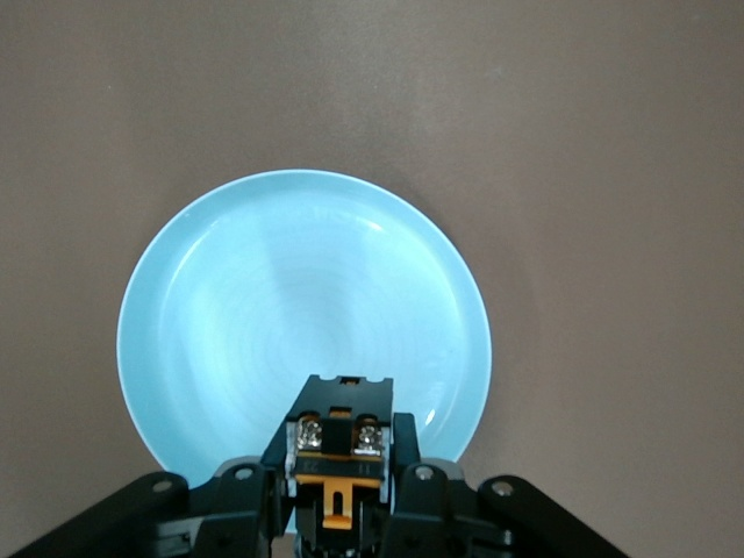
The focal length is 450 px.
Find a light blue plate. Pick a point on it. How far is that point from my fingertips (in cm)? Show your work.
Where the fingertips would meet: at (347, 454), depth ≈ 16.4 cm
Light blue plate: at (291, 276), depth ≈ 23.3 cm
Forward = object depth - fingertip depth = 23.3 - 16.4 = 6.9 cm
Right of the fingertips ≈ -3.3 cm
Down from the fingertips ≈ -6.6 cm
Distance = sqrt(forward^2 + right^2 + down^2) = sqrt(6.9^2 + (-3.3)^2 + (-6.6)^2) = 10.1 cm
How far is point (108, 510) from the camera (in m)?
0.101
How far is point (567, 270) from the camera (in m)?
0.237
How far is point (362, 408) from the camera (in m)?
0.134
